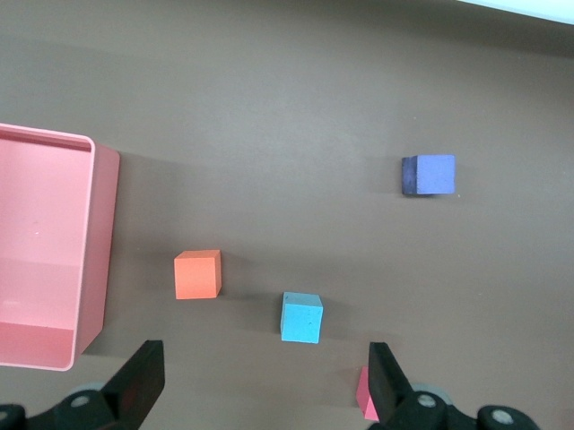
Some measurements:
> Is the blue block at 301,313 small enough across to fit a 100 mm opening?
Yes
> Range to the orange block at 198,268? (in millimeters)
Approximately 513 mm
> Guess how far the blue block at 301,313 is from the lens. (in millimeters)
Approximately 530 mm
